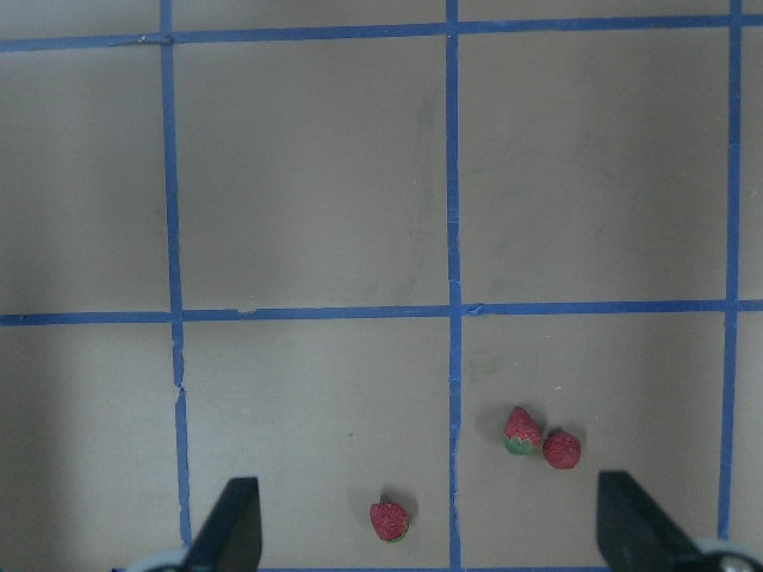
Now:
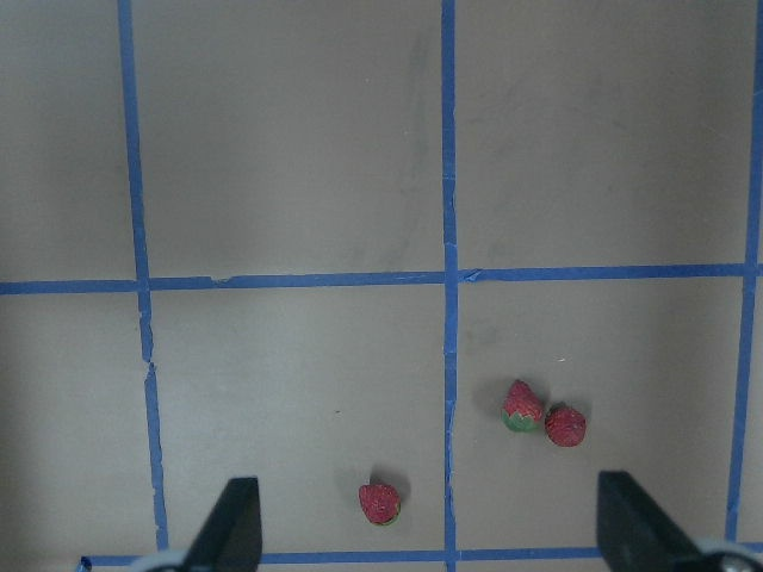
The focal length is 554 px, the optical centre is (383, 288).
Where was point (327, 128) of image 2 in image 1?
[344, 177]
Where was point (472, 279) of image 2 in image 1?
[475, 312]
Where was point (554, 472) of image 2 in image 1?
[553, 494]
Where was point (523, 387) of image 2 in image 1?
[522, 413]
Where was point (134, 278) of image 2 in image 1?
[168, 310]
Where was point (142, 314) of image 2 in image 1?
[175, 342]
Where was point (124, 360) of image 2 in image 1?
[157, 385]
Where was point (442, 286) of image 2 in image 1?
[448, 319]
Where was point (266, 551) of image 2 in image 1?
[279, 562]
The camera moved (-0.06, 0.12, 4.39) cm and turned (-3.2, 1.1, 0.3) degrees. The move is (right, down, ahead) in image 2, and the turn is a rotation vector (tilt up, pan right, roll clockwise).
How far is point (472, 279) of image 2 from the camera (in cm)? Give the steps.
In image 1: (475, 312)
Lens distortion: small
Corrected for the turn = (475, 312) rotated by (3.2, -1.1, -0.3) degrees = (464, 281)
Parallax in x = 464 - 472 = -8 px, too small to triangulate
Depth: about 43.7 cm
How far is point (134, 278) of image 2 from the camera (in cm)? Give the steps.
In image 1: (168, 310)
Lens distortion: small
Corrected for the turn = (168, 310) rotated by (3.2, -1.1, -0.3) degrees = (156, 280)
Parallax in x = 156 - 134 = 22 px
Pixels from centre = 156 - 383 = -227 px
Depth = (focal length * move right - pixels from centre * move ahead) / parallax = (554 * (-0.06) - (-227) * 4.39) / 22 = (-33.24 - (-996.53)) / 22 = 963.29 / 22 = 43.8 cm
